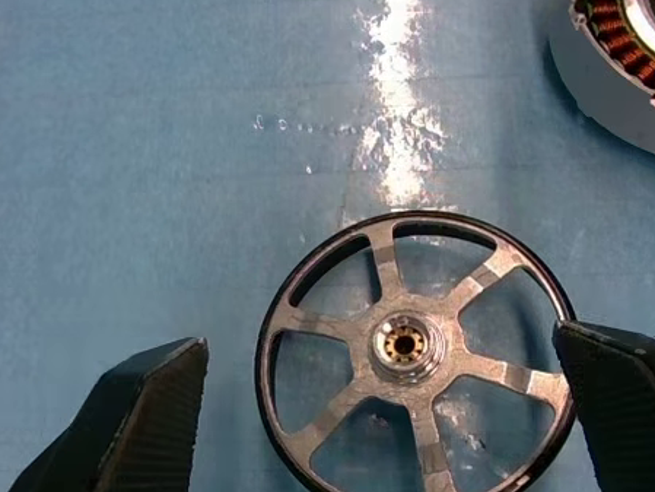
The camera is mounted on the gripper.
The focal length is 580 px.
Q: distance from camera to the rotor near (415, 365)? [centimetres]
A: 13.7cm
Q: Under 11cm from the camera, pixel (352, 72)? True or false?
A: false
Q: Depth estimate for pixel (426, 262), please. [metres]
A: 0.173m
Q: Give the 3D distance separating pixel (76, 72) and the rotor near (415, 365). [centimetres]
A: 15.9cm
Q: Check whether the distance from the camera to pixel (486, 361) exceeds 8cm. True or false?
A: true
